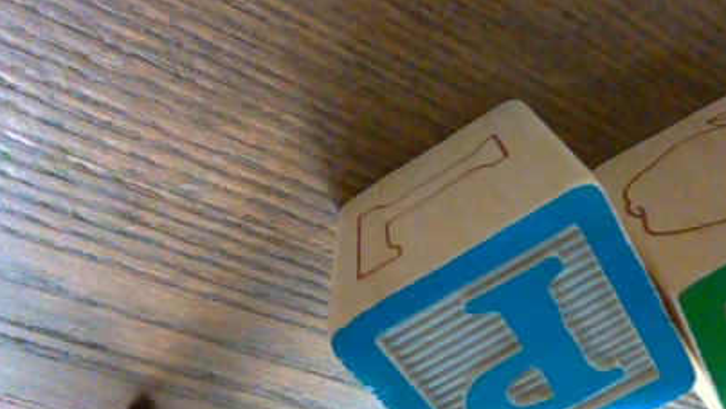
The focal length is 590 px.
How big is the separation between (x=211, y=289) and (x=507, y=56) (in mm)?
54

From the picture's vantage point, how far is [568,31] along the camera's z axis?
0.074 m

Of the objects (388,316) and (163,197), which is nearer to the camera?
(388,316)

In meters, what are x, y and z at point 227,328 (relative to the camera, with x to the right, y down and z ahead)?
(-0.020, 0.019, 0.093)

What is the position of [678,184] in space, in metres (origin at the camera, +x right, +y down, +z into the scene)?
(0.038, -0.003, 0.066)

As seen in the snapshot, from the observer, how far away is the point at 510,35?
0.075m

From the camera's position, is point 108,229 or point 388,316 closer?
point 388,316

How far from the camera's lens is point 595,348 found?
5.7cm

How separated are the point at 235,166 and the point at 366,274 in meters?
0.030

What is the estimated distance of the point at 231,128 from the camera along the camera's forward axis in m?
0.081

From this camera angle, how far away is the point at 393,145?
0.266 ft

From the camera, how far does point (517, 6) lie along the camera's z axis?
7.3 centimetres

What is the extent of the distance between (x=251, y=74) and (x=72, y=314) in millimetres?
46

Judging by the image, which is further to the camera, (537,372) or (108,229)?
(108,229)

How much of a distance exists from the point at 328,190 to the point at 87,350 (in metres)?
0.046

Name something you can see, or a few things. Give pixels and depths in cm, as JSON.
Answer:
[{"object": "blue-faced cube", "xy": [516, 352], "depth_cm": 5.7}]

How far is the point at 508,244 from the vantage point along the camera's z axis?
2.07 inches

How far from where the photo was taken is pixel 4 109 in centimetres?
8.0
